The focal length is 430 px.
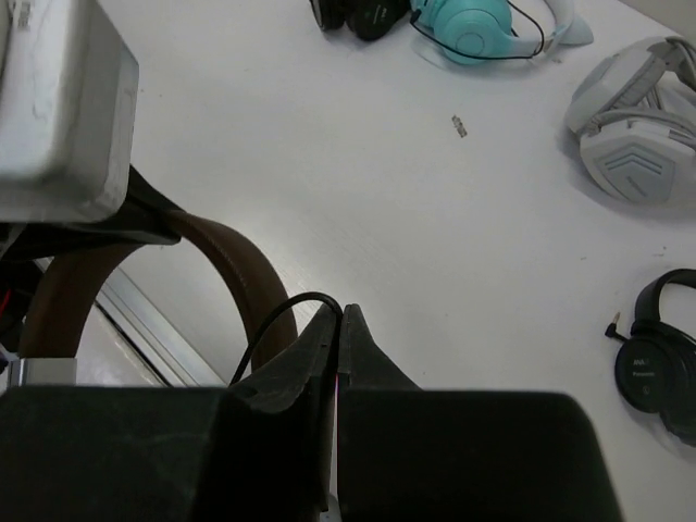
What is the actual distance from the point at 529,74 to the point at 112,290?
54.9cm

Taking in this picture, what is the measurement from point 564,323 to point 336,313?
36.8 cm

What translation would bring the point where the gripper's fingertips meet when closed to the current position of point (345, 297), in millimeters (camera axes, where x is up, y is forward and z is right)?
(-21, 288, -7)

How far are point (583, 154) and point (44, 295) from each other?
1.528 feet

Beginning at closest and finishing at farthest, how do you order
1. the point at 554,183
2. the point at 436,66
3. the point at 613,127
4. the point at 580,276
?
1. the point at 613,127
2. the point at 580,276
3. the point at 554,183
4. the point at 436,66

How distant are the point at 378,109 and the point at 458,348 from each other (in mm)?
295

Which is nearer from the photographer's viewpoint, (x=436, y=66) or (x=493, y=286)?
(x=493, y=286)

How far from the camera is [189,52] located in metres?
0.550

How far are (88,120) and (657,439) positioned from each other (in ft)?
1.602

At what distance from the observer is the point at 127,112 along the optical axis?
8.9cm

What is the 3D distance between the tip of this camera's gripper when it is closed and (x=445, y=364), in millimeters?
291

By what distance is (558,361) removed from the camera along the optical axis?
41.2 centimetres

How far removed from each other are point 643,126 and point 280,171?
0.367 meters

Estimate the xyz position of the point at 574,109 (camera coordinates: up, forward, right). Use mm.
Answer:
(158, 450, 231)

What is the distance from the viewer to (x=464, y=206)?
47.1 cm

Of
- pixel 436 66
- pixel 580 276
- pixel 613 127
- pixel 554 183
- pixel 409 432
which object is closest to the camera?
pixel 409 432

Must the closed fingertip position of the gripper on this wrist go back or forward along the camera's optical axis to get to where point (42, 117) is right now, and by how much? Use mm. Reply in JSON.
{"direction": "back", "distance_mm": 81}

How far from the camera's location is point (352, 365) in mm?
89

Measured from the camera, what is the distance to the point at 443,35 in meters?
0.503

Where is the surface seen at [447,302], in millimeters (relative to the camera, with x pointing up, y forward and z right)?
(-46, 434, 91)

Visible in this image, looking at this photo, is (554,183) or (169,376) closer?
(169,376)

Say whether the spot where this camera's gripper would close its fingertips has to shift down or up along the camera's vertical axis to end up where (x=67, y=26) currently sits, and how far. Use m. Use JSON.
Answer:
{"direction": "up", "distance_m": 0.058}

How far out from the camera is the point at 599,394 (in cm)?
40.1

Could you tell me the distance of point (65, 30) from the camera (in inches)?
2.79

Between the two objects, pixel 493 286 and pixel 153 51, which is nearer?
pixel 493 286

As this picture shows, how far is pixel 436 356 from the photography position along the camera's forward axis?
0.416 m

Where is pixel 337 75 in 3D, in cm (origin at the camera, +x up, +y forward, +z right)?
(22.9, 53.5, -2.5)
